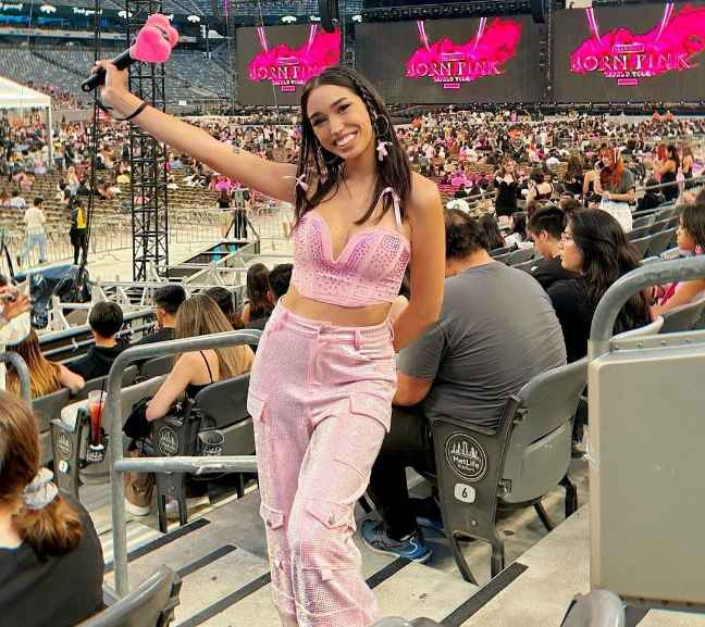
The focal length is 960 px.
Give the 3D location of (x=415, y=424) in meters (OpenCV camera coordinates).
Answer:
(0.16, 0.29, 2.46)

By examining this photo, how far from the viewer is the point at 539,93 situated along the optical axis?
21219 mm

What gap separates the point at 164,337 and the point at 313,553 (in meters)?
2.80

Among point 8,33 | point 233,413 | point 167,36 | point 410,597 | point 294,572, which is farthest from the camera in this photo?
point 8,33

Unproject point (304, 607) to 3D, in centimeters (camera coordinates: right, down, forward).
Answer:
(-8, 46, 149)

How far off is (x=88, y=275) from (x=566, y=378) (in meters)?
11.2

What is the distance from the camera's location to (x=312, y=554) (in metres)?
1.45

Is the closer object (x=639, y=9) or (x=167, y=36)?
(x=167, y=36)

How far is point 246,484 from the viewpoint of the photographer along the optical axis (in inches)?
140

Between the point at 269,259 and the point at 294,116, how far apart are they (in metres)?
13.6

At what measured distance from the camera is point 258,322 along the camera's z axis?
3.90m

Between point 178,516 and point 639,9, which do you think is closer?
point 178,516

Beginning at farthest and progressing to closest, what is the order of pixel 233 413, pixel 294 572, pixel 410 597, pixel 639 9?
pixel 639 9, pixel 233 413, pixel 410 597, pixel 294 572

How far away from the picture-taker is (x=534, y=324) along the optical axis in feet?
7.94

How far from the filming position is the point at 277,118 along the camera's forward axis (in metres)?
25.3

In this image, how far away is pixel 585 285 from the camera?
3.13 m

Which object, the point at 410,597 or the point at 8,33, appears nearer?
the point at 410,597

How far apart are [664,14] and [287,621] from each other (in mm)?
19608

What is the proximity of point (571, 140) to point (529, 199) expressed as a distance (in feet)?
35.3

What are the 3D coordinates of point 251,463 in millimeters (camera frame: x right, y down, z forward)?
(-219, 327, 2080)

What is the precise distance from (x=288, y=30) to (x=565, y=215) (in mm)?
21105

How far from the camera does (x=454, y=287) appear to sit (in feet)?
7.83

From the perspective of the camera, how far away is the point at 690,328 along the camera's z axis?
2.87 meters
